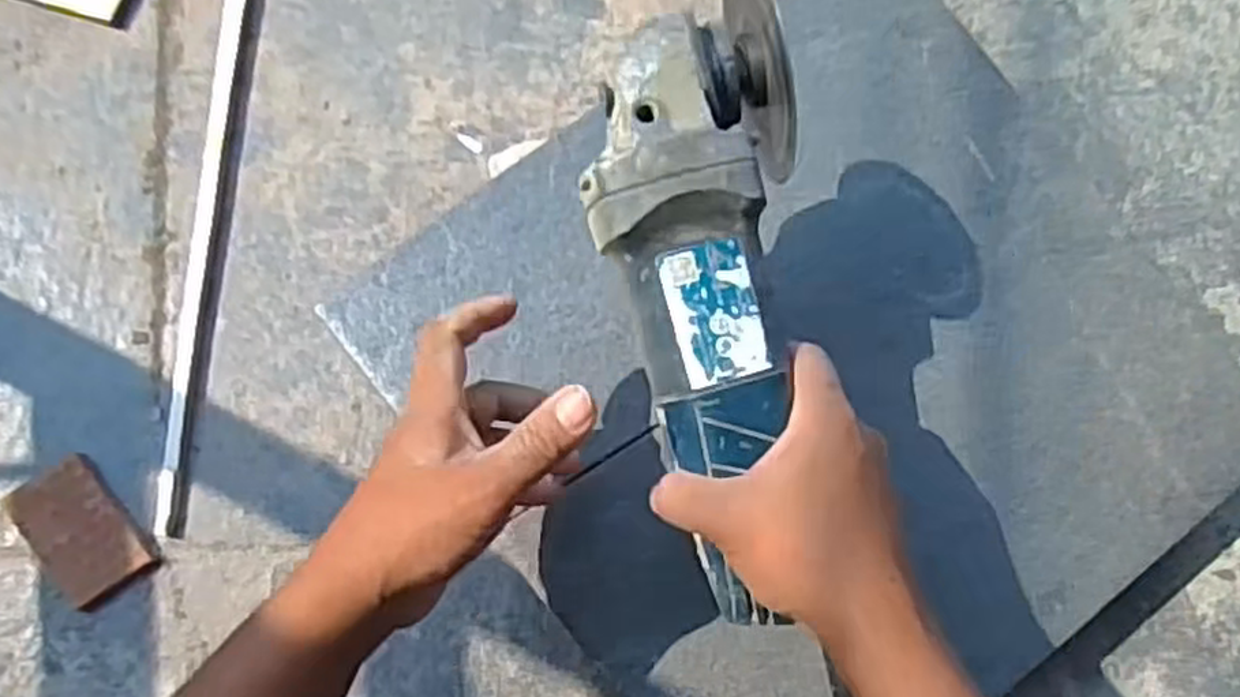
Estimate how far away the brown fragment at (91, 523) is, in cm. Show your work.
Edges: (41, 474), (120, 590)
True size ≈ 8.2 cm
Apparent size = √((120 − 41)² + (590 − 474)²) = 140 px
Focal length ≈ 960 px
Distance = focal length × true size / apparent size = 960 × 8.2 / 140 = 56.2 cm
